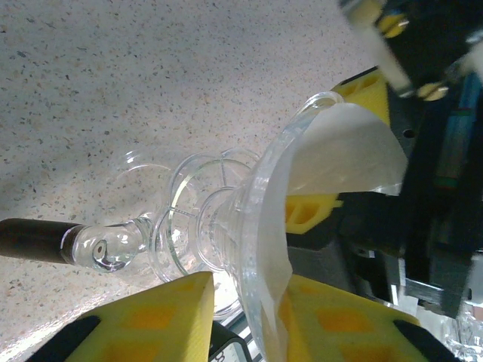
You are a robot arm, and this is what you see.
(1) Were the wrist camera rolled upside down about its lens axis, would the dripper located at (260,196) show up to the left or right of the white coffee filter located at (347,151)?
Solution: right
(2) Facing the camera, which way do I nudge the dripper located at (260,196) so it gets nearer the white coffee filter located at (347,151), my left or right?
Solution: left
